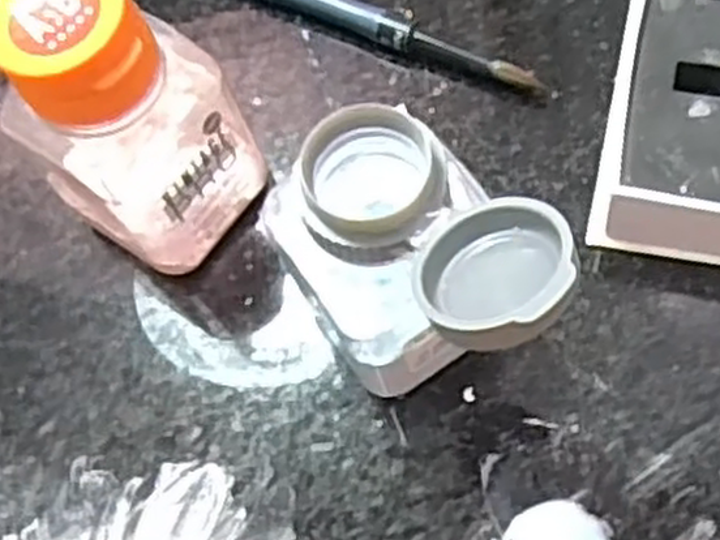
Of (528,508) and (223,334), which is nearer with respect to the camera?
(528,508)

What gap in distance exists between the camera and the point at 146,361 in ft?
0.819

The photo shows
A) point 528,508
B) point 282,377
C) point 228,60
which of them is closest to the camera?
point 528,508

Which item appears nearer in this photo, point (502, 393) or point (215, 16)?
point (502, 393)

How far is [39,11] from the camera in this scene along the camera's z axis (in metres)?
0.204

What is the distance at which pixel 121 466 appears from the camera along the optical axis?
239 millimetres

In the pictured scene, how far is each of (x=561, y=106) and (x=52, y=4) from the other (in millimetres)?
128

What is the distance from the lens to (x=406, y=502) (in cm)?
22.5

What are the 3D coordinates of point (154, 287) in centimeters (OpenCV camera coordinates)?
(-5.2, 0.5, 25.7)

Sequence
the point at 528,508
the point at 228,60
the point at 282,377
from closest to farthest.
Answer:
1. the point at 528,508
2. the point at 282,377
3. the point at 228,60

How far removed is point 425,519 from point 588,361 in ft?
0.178

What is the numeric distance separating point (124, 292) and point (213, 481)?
0.056m

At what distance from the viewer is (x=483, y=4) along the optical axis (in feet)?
0.913

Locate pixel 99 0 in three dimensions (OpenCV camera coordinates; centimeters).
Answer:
(-5.1, -5.3, 20.3)

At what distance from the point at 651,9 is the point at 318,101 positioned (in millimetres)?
91

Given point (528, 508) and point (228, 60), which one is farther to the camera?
point (228, 60)

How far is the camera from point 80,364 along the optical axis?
0.828 ft

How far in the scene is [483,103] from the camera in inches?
10.47

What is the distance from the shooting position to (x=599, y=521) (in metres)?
0.216

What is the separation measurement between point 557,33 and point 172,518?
0.163 metres

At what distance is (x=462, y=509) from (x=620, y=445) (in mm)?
40

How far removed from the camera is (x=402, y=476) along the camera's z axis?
0.228 meters

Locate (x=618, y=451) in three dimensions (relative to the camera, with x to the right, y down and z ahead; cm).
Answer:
(6.0, 4.2, 22.2)
